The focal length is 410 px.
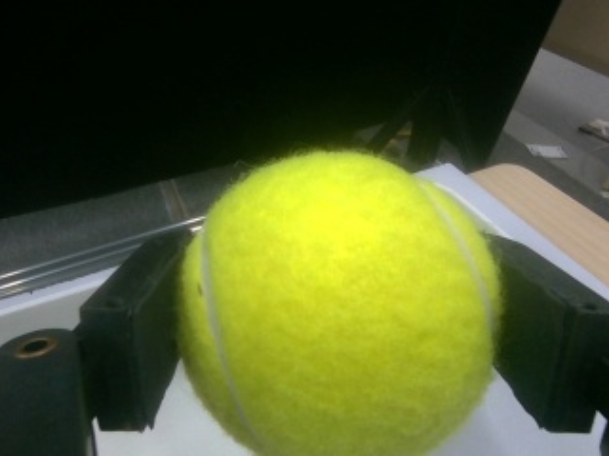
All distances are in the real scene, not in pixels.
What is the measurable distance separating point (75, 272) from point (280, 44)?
842mm

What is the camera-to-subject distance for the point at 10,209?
1.089 meters

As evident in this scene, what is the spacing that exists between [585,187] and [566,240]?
4.543 feet

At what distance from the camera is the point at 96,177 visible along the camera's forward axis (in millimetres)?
1124

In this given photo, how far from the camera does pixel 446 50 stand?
1216 millimetres

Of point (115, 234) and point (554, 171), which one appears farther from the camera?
point (554, 171)

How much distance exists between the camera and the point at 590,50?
4.657 ft

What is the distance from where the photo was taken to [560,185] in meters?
1.511

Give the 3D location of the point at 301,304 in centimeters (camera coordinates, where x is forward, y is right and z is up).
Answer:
(6.3, 0.0, -1.2)

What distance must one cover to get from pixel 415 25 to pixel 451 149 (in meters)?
0.593

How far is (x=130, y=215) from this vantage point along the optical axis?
1.318m

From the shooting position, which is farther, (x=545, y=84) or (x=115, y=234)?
(x=545, y=84)

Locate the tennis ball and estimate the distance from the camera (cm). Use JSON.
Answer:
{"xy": [337, 304], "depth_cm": 6.3}

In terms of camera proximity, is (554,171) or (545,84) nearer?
(554,171)

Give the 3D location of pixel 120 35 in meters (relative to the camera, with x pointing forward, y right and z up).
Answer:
(0.892, -0.404, 0.425)

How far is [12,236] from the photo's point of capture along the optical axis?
123.0 cm

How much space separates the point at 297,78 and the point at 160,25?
377mm

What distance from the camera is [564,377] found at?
69 millimetres
